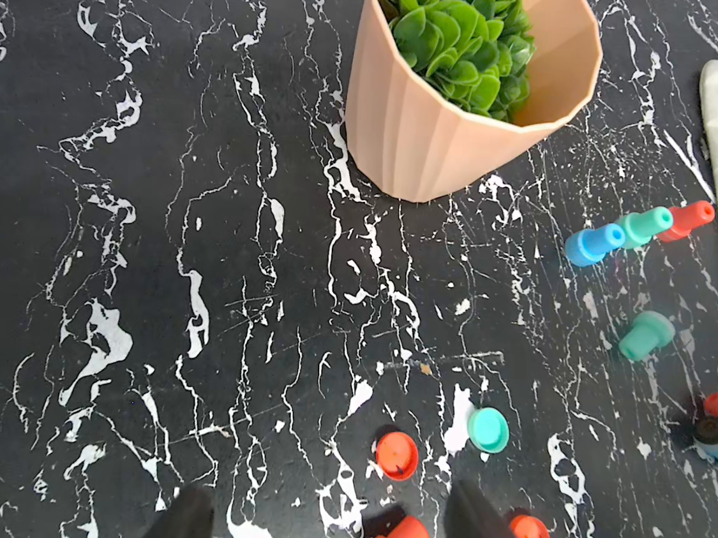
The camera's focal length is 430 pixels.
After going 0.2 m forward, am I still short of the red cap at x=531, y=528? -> no
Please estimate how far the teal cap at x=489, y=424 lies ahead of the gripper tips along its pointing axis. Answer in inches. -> 6
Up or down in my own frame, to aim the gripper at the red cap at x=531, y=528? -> down
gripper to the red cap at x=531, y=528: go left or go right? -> right
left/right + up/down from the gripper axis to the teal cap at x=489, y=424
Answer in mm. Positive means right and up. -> +104, -132
